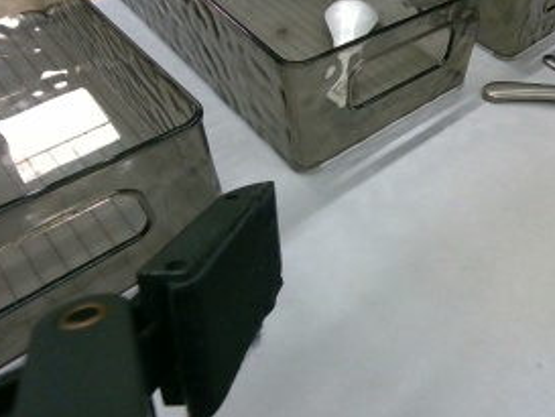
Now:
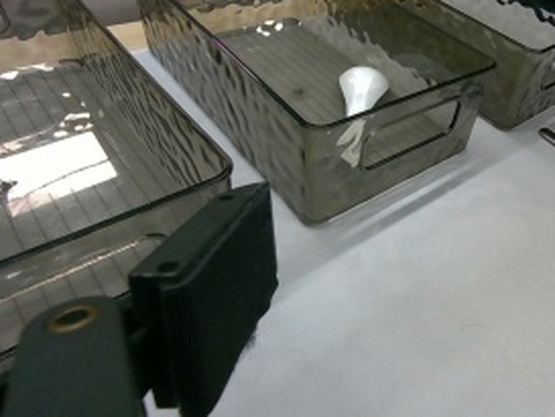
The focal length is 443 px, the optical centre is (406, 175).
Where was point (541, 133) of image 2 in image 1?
[545, 60]
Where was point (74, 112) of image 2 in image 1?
[48, 70]
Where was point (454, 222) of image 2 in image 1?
[453, 160]
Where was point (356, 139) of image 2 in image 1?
[341, 75]
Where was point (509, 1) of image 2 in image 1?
out of view
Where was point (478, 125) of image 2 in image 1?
[476, 55]
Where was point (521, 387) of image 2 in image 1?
[527, 323]
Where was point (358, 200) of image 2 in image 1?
[351, 142]
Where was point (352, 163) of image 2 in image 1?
[340, 103]
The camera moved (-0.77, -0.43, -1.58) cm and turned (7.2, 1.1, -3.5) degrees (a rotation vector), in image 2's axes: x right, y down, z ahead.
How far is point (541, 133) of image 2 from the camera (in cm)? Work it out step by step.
In image 1: (545, 60)
Lens distortion: small
Without the rotation = (545, 60) rotated by (-7.2, -1.1, 3.5) degrees = (538, 126)
Parallax in y = 126 - 133 = -7 px, too small to triangulate
Depth by eye: about 38.7 cm
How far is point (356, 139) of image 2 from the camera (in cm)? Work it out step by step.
In image 1: (341, 75)
Lens distortion: small
Without the rotation = (341, 75) rotated by (-7.2, -1.1, 3.5) degrees = (338, 128)
Parallax in x = 338 - 356 = -18 px
Pixels from centre = 338 - 406 = -68 px
Depth = (focal length * move right - pixels from centre * move ahead) / parallax = (443 * (-0.77) - (-68) * (-1.58)) / (-18) = (-341.11 - 107.44) / (-18) = -448.55 / (-18) = 24.9 cm
